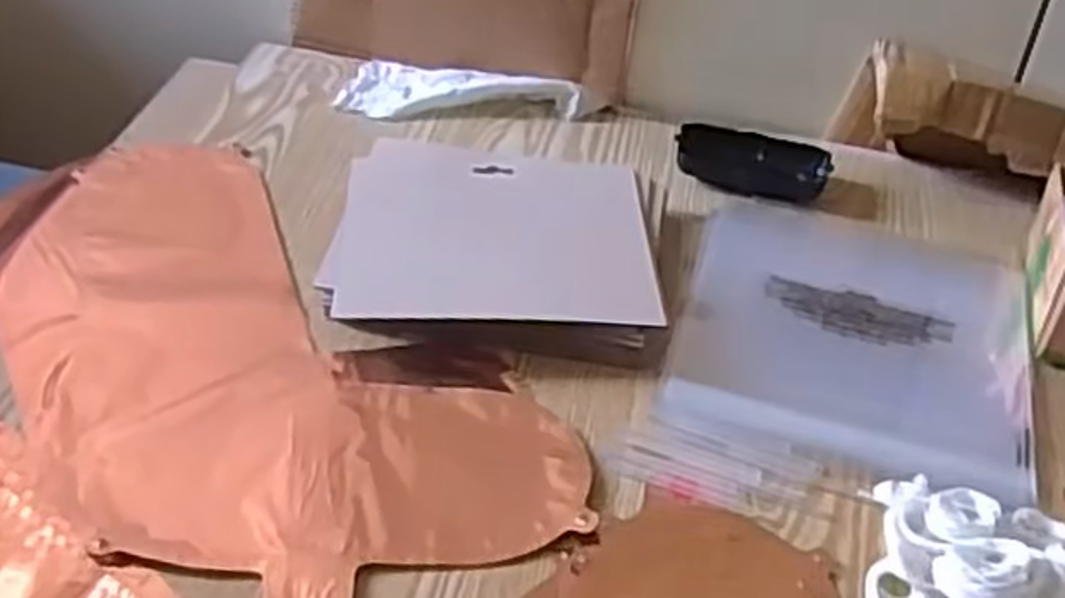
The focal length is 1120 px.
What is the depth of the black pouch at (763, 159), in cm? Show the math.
Endpoints: (676, 151), (830, 178)
Real size ~ 11.2 cm
Apparent size = sqrt((830 - 676)**2 + (178 - 151)**2) = 156 px
Depth = focal length * real size / apparent size = 1120 * 11.2 / 156 = 80.4 cm
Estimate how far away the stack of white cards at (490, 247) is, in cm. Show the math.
Endpoints: (313, 280), (663, 291)
Real size ~ 22.3 cm
Apparent size = sqrt((663 - 313)**2 + (291 - 280)**2) = 350 px
Depth = focal length * real size / apparent size = 1120 * 22.3 / 350 = 71.4 cm
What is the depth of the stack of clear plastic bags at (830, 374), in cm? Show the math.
Endpoints: (621, 448), (1034, 448)
Real size ~ 25.1 cm
Apparent size = 1034 - 621 = 413 px
Depth = focal length * real size / apparent size = 1120 * 25.1 / 413 = 68.1 cm
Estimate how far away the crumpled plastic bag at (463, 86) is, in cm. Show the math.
Endpoints: (332, 105), (595, 105)
Real size ~ 20.3 cm
Apparent size = 595 - 332 = 263 px
Depth = focal length * real size / apparent size = 1120 * 20.3 / 263 = 86.4 cm
